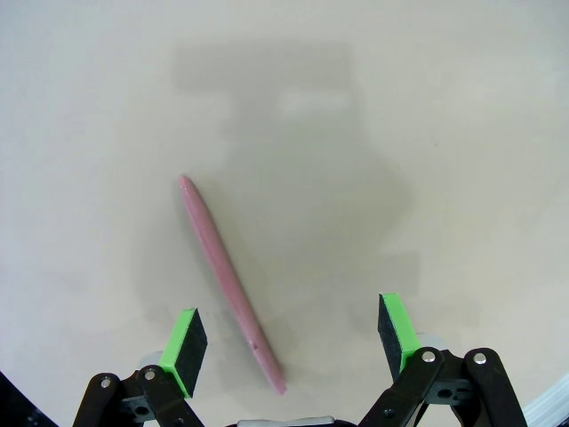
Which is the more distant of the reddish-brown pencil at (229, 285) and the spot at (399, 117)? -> the reddish-brown pencil at (229, 285)
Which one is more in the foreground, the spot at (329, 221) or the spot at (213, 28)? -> the spot at (213, 28)
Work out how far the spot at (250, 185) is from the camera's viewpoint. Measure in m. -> roughly 0.152 metres
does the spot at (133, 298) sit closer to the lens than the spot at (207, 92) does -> no
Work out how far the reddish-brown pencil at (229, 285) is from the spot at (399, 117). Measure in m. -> roughly 0.119 metres
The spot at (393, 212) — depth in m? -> roughly 0.156 metres
